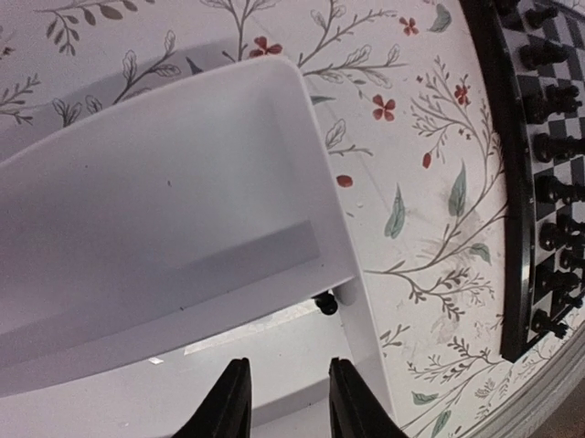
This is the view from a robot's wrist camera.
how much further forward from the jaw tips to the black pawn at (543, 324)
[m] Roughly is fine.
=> 0.05
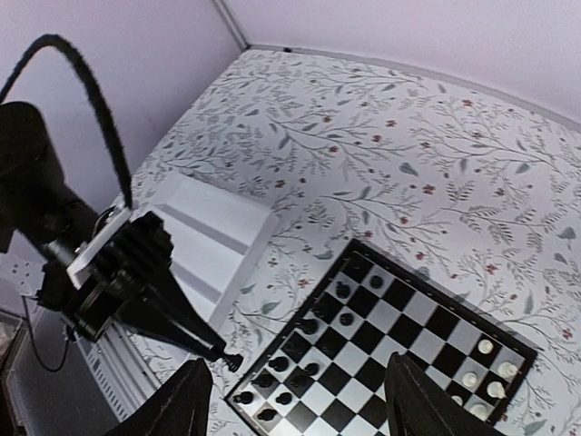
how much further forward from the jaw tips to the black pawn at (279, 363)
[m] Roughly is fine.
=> 0.18
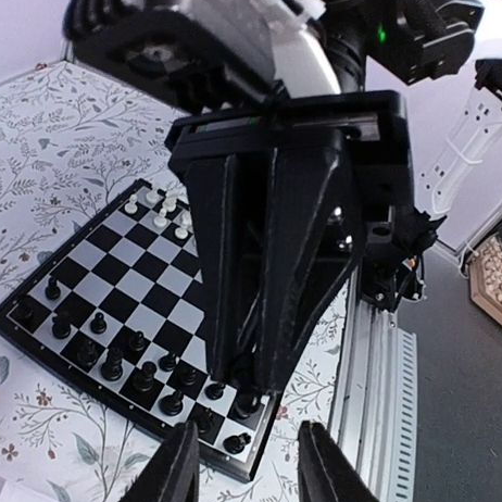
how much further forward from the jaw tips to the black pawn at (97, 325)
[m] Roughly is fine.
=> 0.20
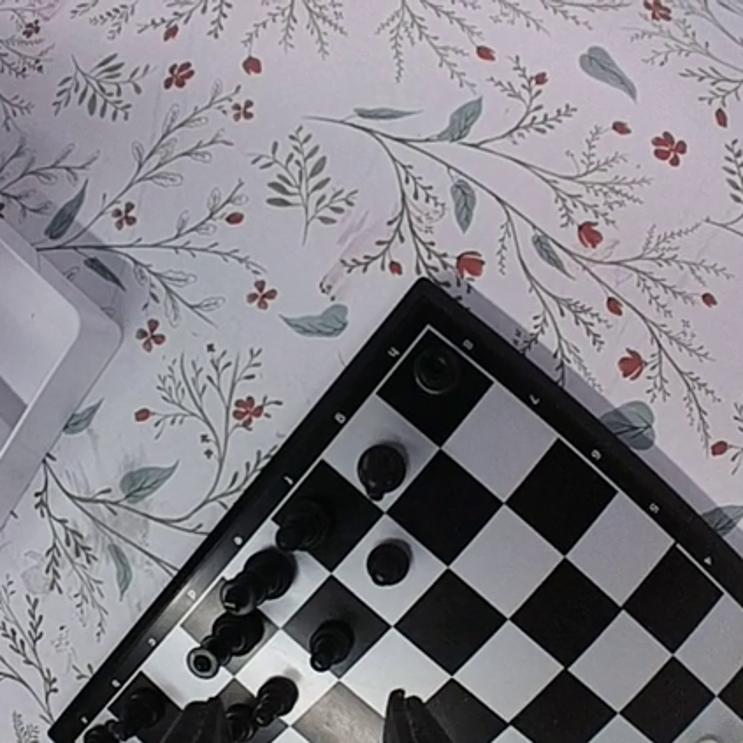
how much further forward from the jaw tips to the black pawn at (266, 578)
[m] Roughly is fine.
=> 0.11
